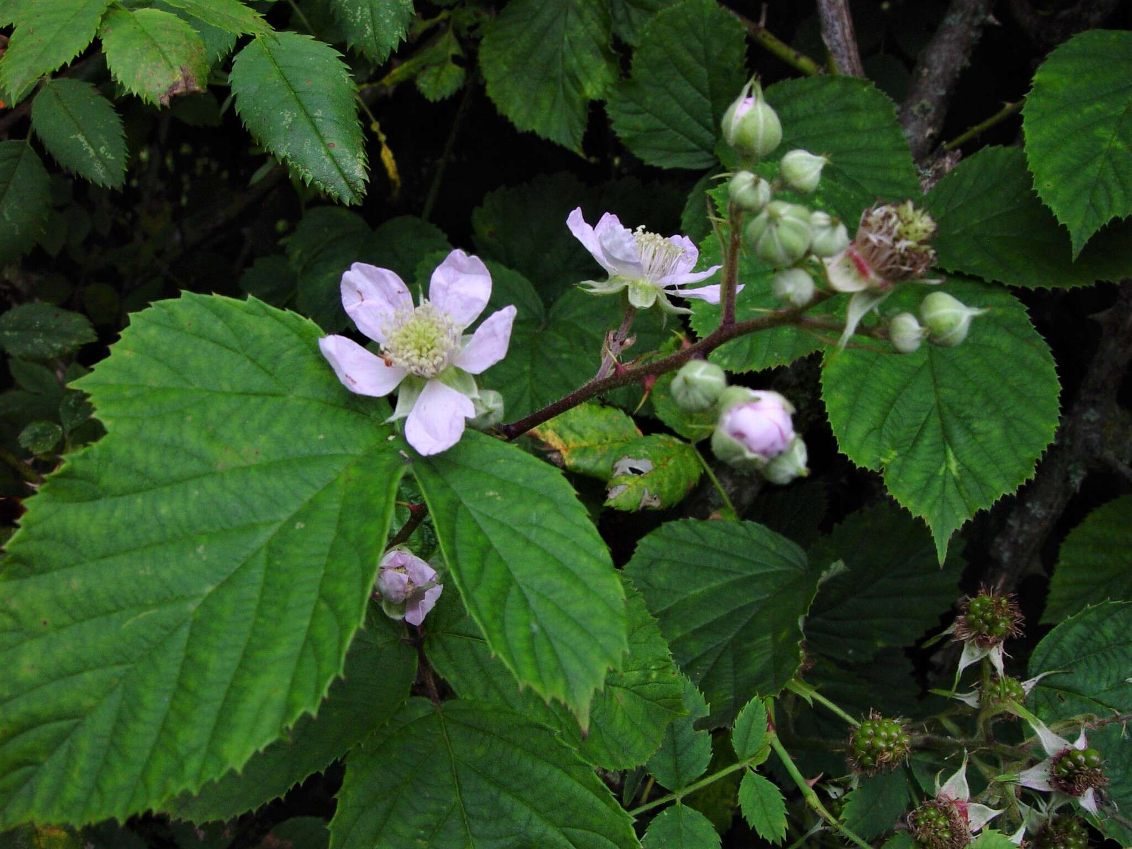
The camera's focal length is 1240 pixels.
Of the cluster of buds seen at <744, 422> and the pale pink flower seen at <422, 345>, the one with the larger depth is the pale pink flower.
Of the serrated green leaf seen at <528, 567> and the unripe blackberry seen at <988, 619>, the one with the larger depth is the unripe blackberry.
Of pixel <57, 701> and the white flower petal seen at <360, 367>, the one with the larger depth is the white flower petal seen at <360, 367>.
